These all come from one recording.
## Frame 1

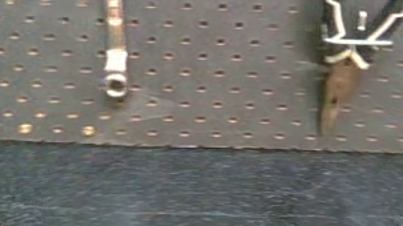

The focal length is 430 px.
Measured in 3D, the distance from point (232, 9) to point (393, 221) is 18.7 cm.
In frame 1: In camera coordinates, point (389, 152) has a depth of 36.2 cm.
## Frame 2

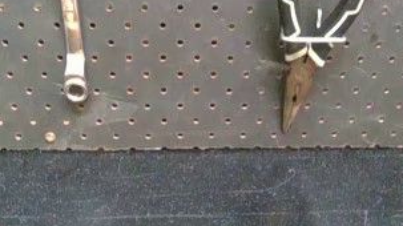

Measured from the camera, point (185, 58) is 33.0 cm away.
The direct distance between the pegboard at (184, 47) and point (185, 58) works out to 0.9 cm.
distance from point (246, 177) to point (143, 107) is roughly 9.8 cm
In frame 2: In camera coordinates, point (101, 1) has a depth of 31.0 cm.
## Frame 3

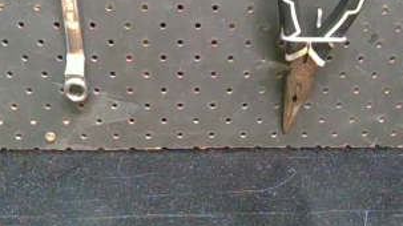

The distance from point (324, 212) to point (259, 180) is 5.3 cm.
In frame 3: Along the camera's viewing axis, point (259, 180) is 33.4 cm out.
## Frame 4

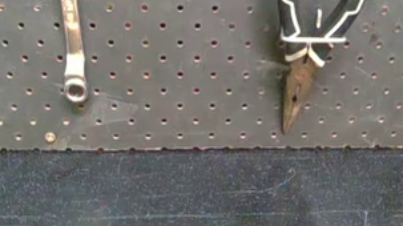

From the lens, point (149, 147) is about 35.9 cm away.
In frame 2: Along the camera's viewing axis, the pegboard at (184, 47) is 32.7 cm out.
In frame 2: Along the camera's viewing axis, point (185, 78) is 33.7 cm out.
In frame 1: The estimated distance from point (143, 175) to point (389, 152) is 20.4 cm.
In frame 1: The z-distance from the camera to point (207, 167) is 34.3 cm.
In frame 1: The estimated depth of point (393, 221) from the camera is 30.2 cm.
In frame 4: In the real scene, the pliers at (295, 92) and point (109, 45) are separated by 14.7 cm, point to point.
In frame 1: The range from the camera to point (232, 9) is 31.5 cm.
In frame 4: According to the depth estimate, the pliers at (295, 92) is 33.4 cm from the camera.
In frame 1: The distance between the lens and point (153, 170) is 33.7 cm.
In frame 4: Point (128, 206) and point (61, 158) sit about 7.8 cm from each other.
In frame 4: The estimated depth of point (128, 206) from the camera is 30.7 cm.
